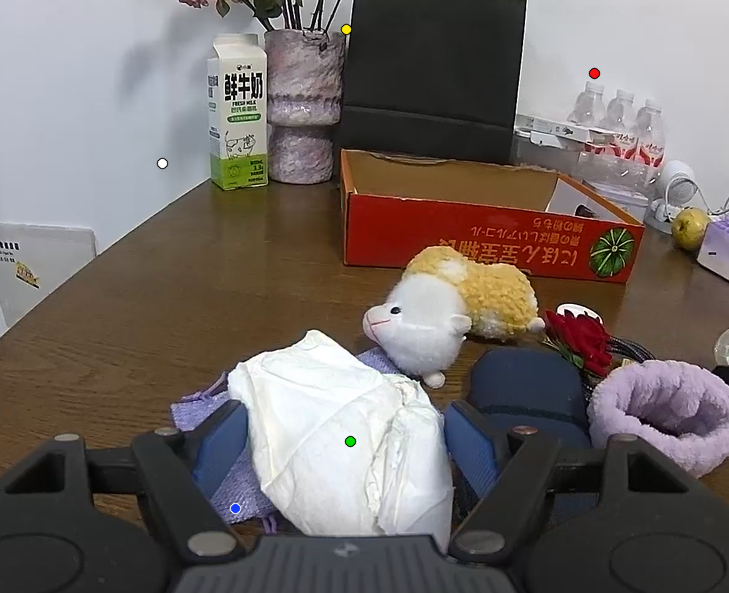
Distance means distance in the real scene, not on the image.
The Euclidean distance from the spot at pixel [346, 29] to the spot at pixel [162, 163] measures 16.9 inches.
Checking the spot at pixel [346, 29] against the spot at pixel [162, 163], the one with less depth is the spot at pixel [346, 29].
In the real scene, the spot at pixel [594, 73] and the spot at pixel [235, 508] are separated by 31.9 inches, point to point.
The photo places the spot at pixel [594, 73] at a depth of 25.7 inches.
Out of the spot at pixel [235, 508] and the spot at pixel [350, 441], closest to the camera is the spot at pixel [350, 441].
